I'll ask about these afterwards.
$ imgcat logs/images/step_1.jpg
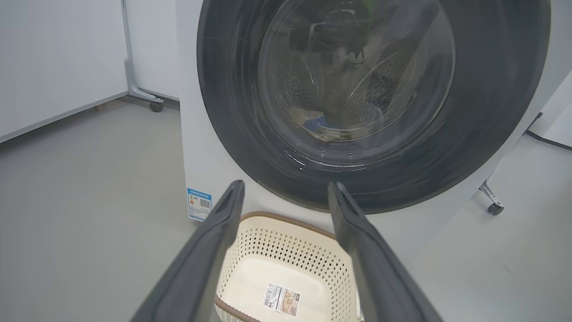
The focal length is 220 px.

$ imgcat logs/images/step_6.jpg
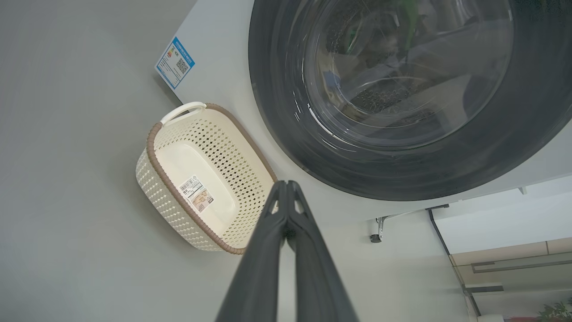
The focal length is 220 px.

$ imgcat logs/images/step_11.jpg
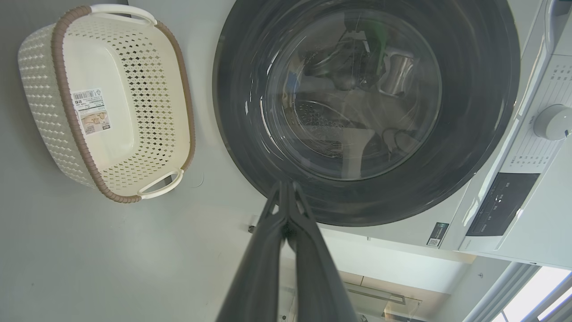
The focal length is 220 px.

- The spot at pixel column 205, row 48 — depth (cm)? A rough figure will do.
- 40 centimeters.
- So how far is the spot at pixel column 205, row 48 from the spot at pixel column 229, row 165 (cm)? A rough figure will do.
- 24 centimeters.
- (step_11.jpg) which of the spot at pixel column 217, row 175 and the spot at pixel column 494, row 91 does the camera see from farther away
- The spot at pixel column 217, row 175.
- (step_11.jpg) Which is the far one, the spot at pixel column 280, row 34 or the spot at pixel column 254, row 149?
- The spot at pixel column 254, row 149.
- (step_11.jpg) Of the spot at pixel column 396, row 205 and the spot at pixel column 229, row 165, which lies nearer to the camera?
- The spot at pixel column 396, row 205.
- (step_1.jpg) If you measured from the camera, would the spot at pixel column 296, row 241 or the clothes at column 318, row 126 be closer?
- The clothes at column 318, row 126.
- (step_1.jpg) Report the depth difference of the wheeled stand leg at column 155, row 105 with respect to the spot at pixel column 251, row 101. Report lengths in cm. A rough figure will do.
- 72 centimeters.
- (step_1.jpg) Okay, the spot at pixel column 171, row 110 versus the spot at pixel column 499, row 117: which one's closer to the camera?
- The spot at pixel column 499, row 117.
